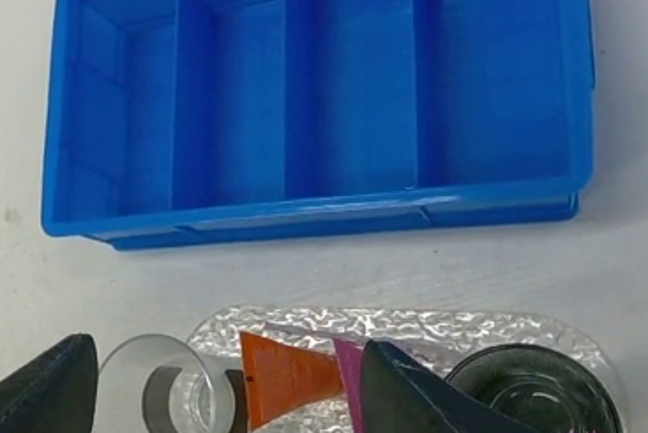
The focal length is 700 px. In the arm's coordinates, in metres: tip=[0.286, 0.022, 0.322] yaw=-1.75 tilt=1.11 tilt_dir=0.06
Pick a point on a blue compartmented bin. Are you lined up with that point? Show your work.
Blue compartmented bin: pixel (357, 64)
Spot straight below the gripper: (448, 384)
Error right in the picture ≈ -0.050 m
Error up in the picture ≈ 0.222 m
Picture right, in the arm's axes = (cos(yaw), sin(yaw)) = (cos(-1.75), sin(-1.75)) = (-0.178, -0.984)
Picture up, in the arm's axes = (-sin(yaw), cos(yaw)) = (0.984, -0.178)
Move = error right × picture right + error up × picture up = -0.050 × (-0.178, -0.984) + 0.222 × (0.984, -0.178) = (0.227, 0.010) m
Goal = tip + move = (0.286, 0.022) + (0.227, 0.010) = (0.513, 0.032) m
Distance to move = √(0.227² + 0.010²) = 0.227 m
Lined up (within 0.02 m)? 0.227 ≥ 0.02, so no
